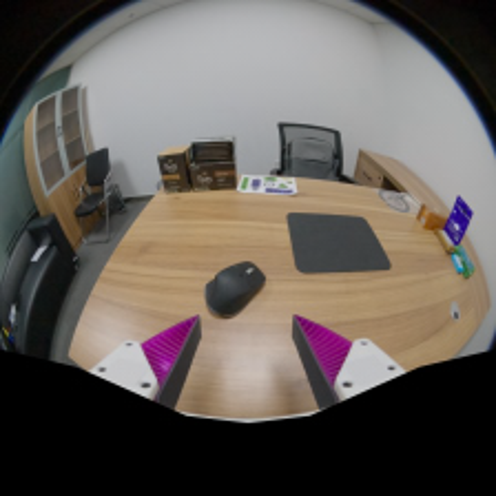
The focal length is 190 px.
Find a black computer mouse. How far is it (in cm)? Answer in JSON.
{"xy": [233, 288], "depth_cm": 30.7}
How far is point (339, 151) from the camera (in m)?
1.028
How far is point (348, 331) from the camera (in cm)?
28.2
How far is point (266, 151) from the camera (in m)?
1.639
